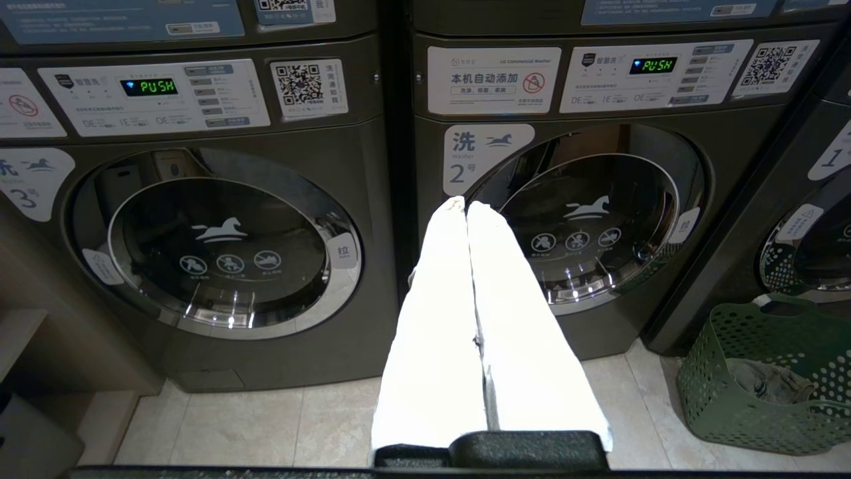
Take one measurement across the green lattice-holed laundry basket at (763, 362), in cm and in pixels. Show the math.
True span ~ 35.0 cm
Edge pixels: (763, 313), (763, 450)
Span in the image = 450 - 313 = 137 px
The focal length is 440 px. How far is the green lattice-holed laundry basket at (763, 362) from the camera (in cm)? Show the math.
Distance from the camera = focal length * true span / span in the image = 440 * 35.0 / 137 = 112.4 cm
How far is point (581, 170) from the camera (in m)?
0.810
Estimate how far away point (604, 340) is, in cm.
126.7
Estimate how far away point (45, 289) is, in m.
0.945
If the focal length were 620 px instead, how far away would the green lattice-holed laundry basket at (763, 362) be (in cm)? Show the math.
Distance from the camera = focal length * true span / span in the image = 620 * 35.0 / 137 = 158.4 cm
